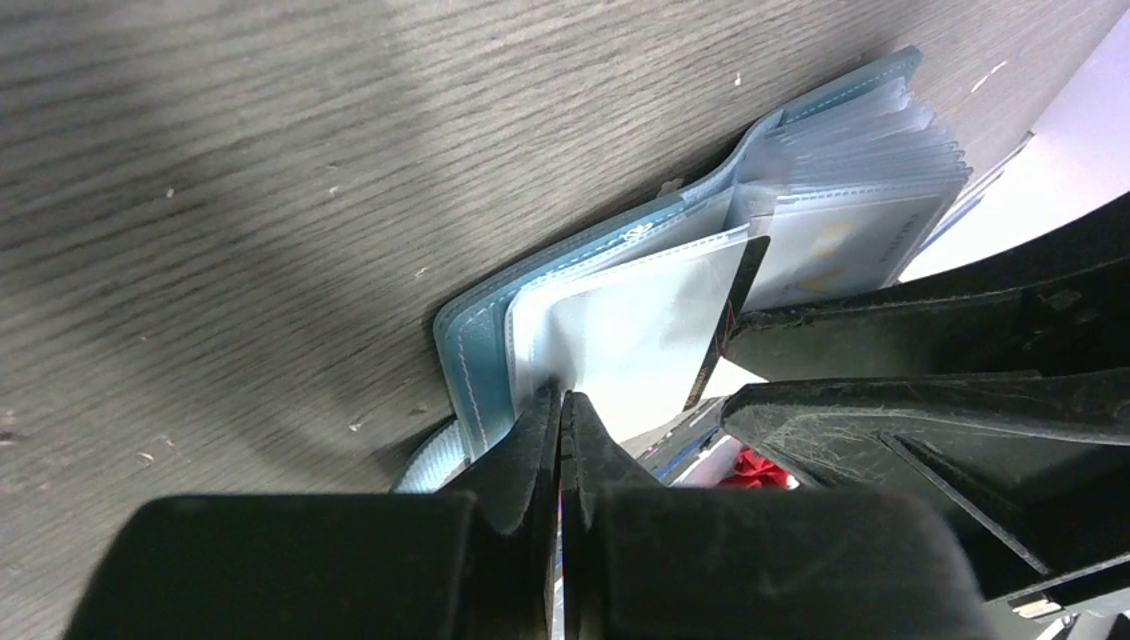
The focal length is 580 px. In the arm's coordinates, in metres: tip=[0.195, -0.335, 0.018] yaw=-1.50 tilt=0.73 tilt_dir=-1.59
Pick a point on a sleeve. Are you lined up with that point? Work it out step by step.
Sleeve: pixel (626, 320)
Going straight down, the gripper lands at: (542, 379)
Offset right in the image ≈ 0.018 m
Offset up in the image ≈ 0.022 m
Image right, in the arm's axes = (cos(yaw), sin(yaw)) = (cos(-1.50), sin(-1.50)) = (0.071, -0.997)
Image up, in the arm's axes = (-sin(yaw), cos(yaw)) = (0.997, 0.071)
Move = offset right × image right + offset up × image up = 0.018 × (0.071, -0.997) + 0.022 × (0.997, 0.071) = (0.023, -0.016) m
New position = tip + move = (0.195, -0.335) + (0.023, -0.016) = (0.218, -0.351) m
Length of the move = √(0.023² + (-0.016)²) = 0.028 m
Lined up (within 0.02 m)? 0.028 ≥ 0.02, so no
